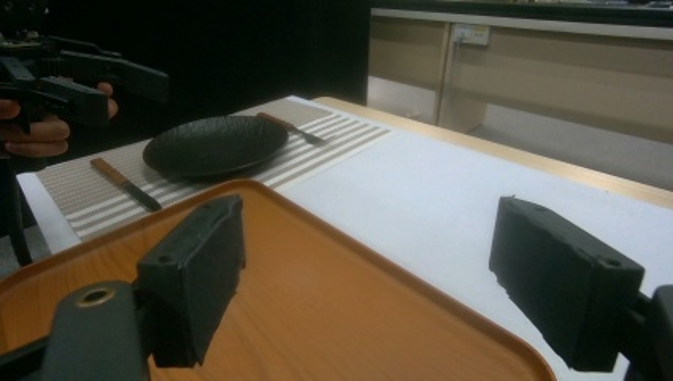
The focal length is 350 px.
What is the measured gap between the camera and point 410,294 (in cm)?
28.9

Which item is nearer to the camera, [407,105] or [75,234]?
[75,234]

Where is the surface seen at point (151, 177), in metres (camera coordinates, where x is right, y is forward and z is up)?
(-0.252, 0.469, 0.018)

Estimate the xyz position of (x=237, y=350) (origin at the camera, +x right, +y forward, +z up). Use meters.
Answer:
(-0.072, 0.250, -0.116)

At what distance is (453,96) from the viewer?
119.6 cm

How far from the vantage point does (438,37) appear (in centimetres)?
113.8

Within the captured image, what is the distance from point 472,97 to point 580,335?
1213 millimetres

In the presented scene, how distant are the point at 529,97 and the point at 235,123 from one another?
90.1 centimetres

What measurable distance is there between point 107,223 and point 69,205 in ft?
0.251

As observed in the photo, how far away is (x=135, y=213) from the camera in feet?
1.308

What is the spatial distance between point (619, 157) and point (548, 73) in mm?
318

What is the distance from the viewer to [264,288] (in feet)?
0.979

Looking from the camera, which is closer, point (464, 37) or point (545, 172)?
point (545, 172)

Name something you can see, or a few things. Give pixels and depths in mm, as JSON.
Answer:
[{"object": "plate", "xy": [215, 145], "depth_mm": 545}, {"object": "tray", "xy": [302, 278], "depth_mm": 307}]

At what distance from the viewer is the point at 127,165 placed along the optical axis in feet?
1.635

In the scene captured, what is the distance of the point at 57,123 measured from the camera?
0.283 m

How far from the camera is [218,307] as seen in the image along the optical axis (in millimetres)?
76

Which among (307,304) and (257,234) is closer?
(307,304)
